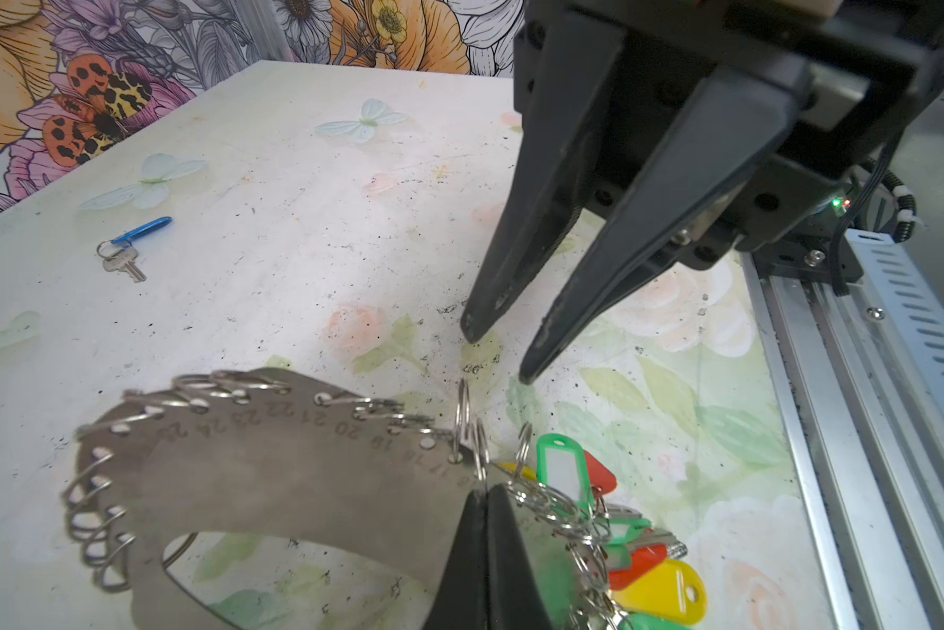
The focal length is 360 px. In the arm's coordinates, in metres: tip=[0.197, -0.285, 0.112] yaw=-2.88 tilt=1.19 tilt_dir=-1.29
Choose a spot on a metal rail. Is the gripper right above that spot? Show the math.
Metal rail: pixel (846, 422)
Spot straight below the gripper: (497, 571)
Offset right in the picture ≈ 0.209 m
Offset up in the picture ≈ 0.066 m
Picture right, in the arm's axes = (cos(yaw), sin(yaw)) = (cos(-2.88), sin(-2.88)) = (-0.966, -0.259)
Picture up, in the arm's axes = (-sin(yaw), cos(yaw)) = (0.259, -0.966)
Move = offset right × picture right + offset up × picture up = 0.209 × (-0.966, -0.259) + 0.066 × (0.259, -0.966) = (-0.185, -0.118) m
Goal = tip + move = (0.197, -0.285) + (-0.185, -0.118) = (0.012, -0.403) m
Length of the move = √((-0.185)² + (-0.118)²) = 0.219 m
Lined up (within 0.02 m)? 0.219 ≥ 0.02, so no
